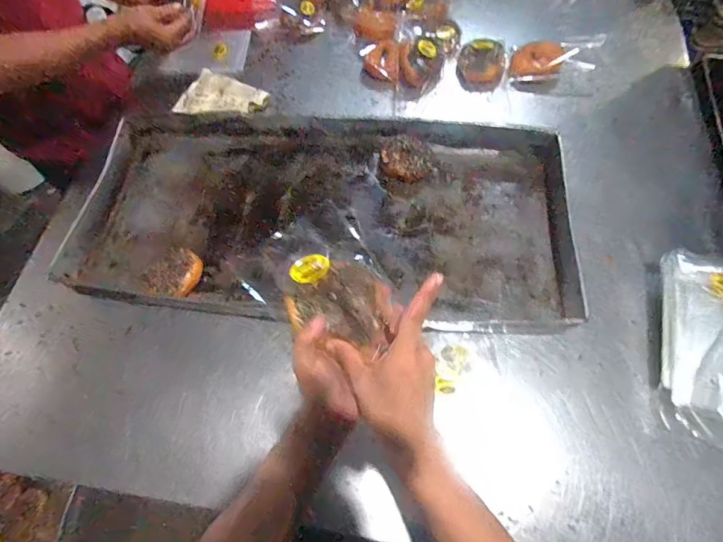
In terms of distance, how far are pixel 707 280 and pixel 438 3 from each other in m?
0.80

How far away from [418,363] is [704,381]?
0.47 meters

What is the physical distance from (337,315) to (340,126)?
49.6 centimetres

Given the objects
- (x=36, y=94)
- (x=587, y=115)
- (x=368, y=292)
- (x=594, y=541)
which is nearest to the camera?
(x=368, y=292)

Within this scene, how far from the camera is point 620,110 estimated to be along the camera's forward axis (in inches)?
30.94

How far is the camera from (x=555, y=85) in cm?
82.4

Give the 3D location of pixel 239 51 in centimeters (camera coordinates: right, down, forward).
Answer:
(-28.8, -51.6, 91.9)

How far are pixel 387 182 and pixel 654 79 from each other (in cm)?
62.8

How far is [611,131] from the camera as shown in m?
0.77

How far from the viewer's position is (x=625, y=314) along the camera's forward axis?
613mm

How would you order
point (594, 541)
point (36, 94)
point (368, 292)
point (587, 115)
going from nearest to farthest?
1. point (368, 292)
2. point (594, 541)
3. point (36, 94)
4. point (587, 115)

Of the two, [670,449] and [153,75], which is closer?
[670,449]

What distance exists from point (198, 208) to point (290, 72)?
388mm

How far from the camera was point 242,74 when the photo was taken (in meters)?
0.89

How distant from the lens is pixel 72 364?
0.62 meters

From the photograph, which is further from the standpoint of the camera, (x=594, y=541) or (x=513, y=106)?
(x=513, y=106)

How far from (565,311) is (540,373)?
101 millimetres

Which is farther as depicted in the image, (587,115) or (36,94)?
(587,115)

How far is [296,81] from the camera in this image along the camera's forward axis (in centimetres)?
86.3

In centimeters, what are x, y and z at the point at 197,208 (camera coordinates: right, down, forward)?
(-31.0, -11.8, 73.5)

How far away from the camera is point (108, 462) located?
1.816 feet

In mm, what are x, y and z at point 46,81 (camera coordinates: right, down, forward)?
(-531, -319, 653)

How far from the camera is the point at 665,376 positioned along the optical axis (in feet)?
1.78
